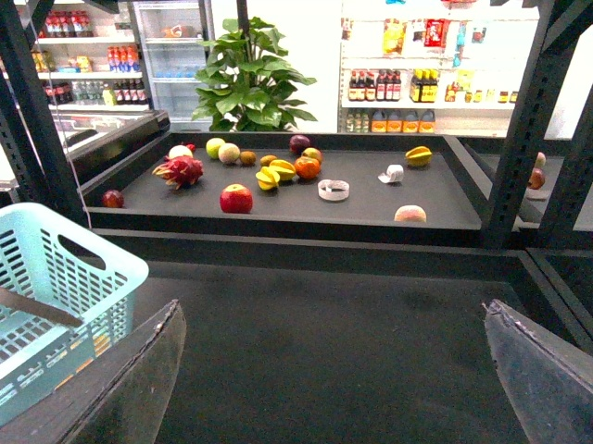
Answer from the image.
### Forward distance along the gripper's pointing direction, fingertips to the basket seen at <44, 353>?
A: 9.7 centimeters
B: 4.8 centimeters
C: 39.5 centimeters
D: 19.5 centimeters
D: 19.5 centimeters

### Test item: indicate whether the basket seen at <44, 353> is located left or right of the gripper.
A: right
B: left
B: left

